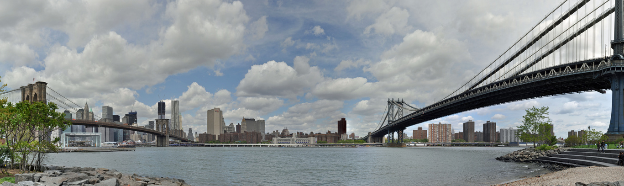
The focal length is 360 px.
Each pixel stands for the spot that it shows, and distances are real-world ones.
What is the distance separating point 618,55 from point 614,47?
1485 mm

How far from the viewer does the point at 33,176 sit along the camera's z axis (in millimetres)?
17536

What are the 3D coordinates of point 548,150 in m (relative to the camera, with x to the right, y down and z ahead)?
(30.32, 7.29, 46.33)

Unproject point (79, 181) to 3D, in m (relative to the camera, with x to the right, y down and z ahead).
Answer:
(-11.23, 4.24, 17.35)

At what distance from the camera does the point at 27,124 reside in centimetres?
2604

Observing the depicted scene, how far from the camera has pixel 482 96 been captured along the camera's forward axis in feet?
211

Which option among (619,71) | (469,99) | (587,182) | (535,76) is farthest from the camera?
(469,99)

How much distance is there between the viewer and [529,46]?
65.1 metres

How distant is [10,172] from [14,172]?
0.22 meters

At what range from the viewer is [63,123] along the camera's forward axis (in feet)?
93.8

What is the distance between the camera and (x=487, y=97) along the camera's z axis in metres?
63.8

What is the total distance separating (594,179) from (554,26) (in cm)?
4825

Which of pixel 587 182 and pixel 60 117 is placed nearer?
pixel 587 182

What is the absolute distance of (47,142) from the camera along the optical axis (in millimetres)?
26479

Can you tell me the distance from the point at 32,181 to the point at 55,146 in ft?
38.8

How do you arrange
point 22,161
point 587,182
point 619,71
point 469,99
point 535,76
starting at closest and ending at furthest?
1. point 587,182
2. point 22,161
3. point 619,71
4. point 535,76
5. point 469,99

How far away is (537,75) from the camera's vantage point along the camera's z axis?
53.9 m

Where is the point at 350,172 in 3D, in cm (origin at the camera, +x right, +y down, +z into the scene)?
(364, 749, 3393)

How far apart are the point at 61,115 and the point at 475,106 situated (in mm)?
71292

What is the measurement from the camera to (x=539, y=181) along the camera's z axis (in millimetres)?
21848

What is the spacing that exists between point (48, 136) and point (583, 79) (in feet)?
248

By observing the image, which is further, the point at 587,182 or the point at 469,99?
the point at 469,99

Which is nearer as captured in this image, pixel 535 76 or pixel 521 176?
pixel 521 176
